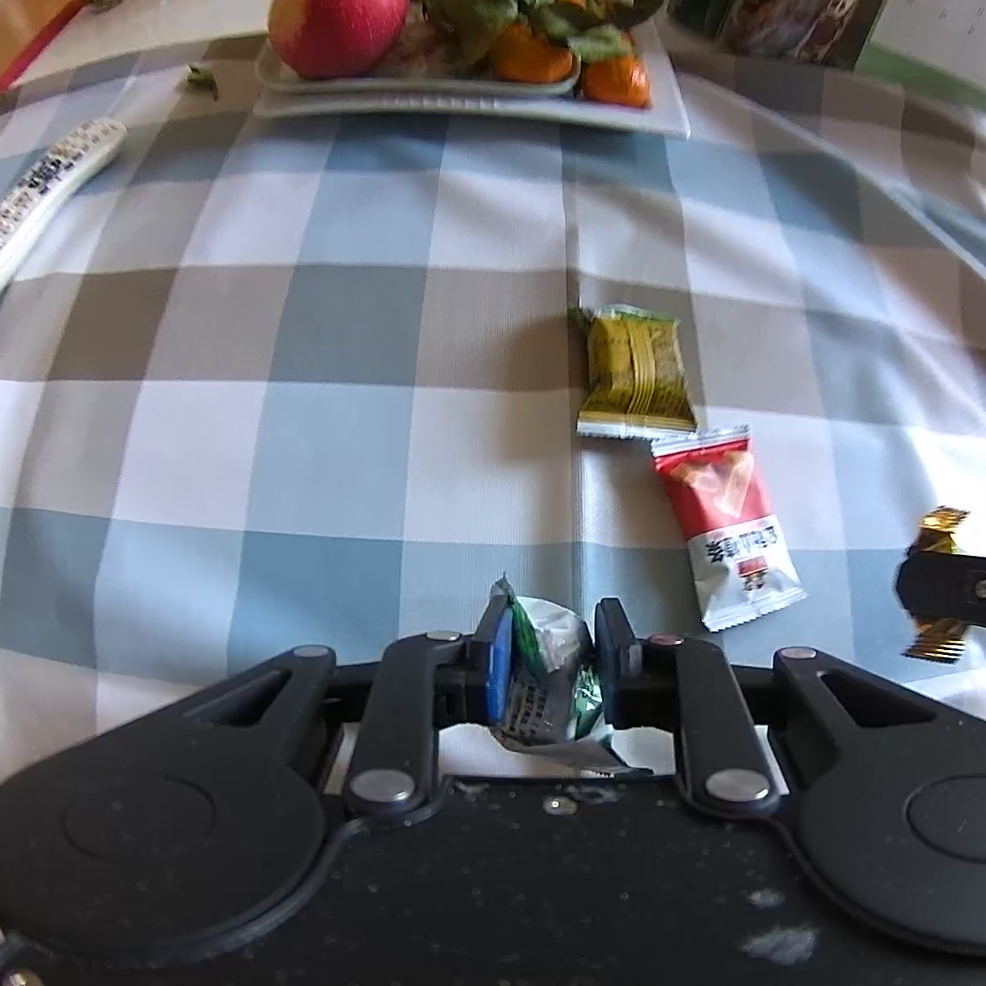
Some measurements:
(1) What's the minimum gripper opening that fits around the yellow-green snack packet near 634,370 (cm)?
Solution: 4.0cm
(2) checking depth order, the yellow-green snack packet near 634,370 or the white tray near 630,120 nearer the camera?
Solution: The yellow-green snack packet
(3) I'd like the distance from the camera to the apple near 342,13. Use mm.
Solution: 221mm
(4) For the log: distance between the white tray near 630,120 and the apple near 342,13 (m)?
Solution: 0.170m
